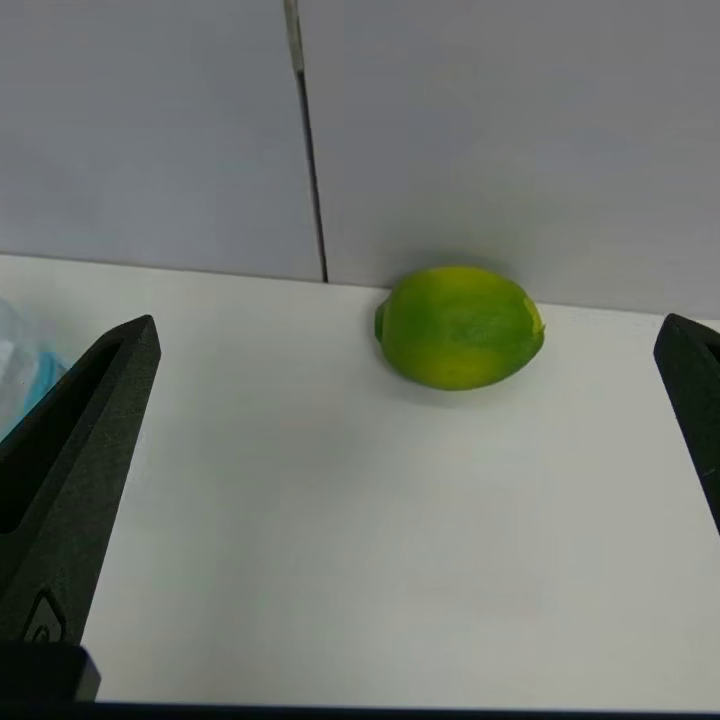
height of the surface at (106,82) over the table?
~15.3 cm

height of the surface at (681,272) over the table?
~4.7 cm

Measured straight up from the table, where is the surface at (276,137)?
~12.7 cm

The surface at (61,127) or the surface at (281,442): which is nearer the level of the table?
The surface at (281,442)

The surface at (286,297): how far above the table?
~0.0 cm

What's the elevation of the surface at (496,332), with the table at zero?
~6.1 cm

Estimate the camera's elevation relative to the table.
~34.5 cm

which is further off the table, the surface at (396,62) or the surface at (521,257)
The surface at (396,62)

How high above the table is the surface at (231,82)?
~15.7 cm

